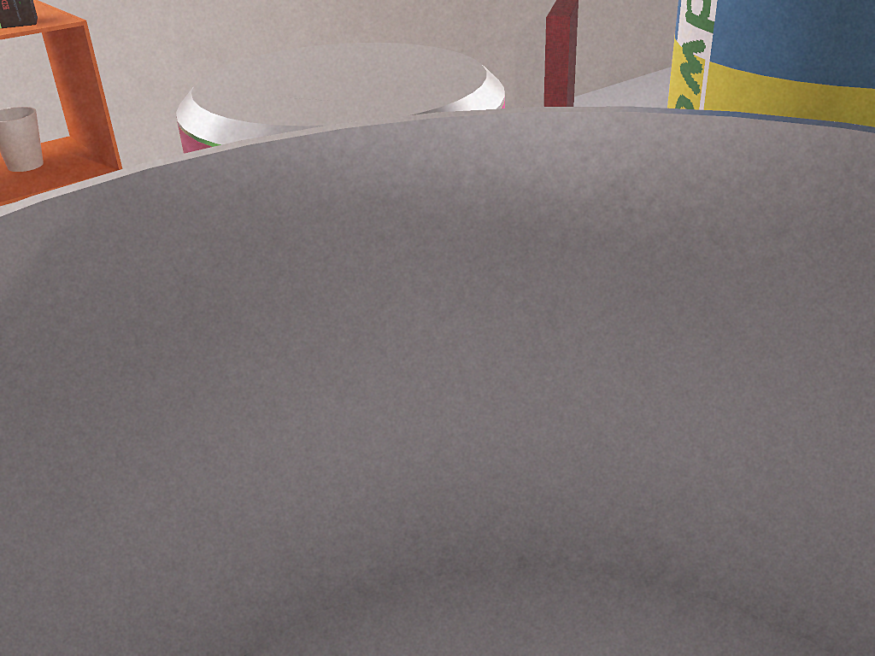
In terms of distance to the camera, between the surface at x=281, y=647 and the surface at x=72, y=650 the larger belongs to the surface at x=281, y=647.
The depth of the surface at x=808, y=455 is one hundred sixty-eight millimetres.
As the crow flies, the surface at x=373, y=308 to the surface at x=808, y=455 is ninety millimetres.
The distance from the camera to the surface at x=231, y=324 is one hundred fifty-five millimetres.
